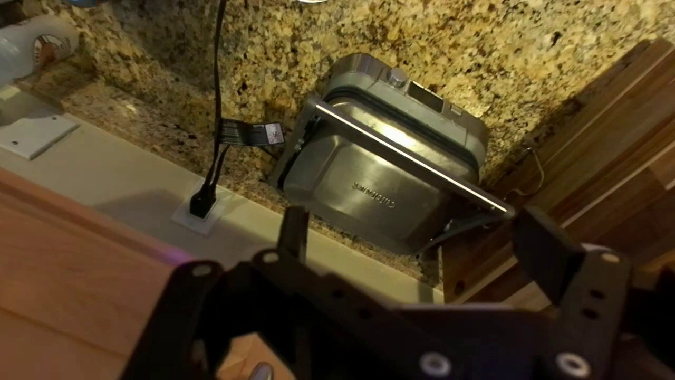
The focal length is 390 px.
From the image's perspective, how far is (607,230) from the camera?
47.0 cm

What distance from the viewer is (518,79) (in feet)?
2.08

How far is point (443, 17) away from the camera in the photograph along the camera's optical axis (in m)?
0.59

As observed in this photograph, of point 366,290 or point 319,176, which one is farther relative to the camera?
point 366,290

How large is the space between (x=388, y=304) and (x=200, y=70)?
569 millimetres

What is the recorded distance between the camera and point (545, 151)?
660 mm

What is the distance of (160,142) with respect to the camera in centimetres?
74.1

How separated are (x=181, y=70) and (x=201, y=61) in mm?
49

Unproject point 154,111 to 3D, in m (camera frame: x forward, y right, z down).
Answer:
(0.781, -0.375, -0.161)

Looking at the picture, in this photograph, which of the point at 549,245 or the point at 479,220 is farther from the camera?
the point at 479,220

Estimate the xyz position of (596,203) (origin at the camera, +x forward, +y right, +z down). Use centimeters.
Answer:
(50.5, 33.5, 1.6)

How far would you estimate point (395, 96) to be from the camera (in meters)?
0.61

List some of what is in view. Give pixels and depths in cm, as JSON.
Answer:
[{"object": "steel grill", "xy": [369, 190], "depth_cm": 62.7}]

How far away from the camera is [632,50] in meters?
0.58

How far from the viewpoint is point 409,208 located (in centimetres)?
63.6

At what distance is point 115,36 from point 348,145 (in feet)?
1.62

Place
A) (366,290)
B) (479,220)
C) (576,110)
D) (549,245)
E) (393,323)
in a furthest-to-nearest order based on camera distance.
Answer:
(366,290) → (576,110) → (479,220) → (549,245) → (393,323)

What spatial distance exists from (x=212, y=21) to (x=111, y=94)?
26.9cm
